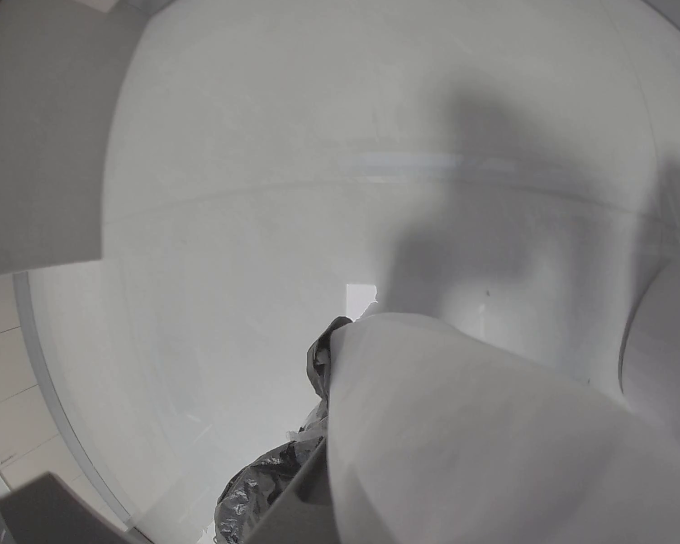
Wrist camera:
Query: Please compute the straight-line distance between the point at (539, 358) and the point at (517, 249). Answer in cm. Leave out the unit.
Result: 10.3
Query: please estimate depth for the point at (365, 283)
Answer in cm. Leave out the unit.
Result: 19.6
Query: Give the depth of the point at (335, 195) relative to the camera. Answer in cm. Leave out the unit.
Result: 19.7
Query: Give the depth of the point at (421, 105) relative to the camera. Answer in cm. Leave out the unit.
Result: 16.9
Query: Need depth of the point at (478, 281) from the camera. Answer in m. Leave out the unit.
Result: 0.169
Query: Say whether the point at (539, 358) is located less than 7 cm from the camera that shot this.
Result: No.
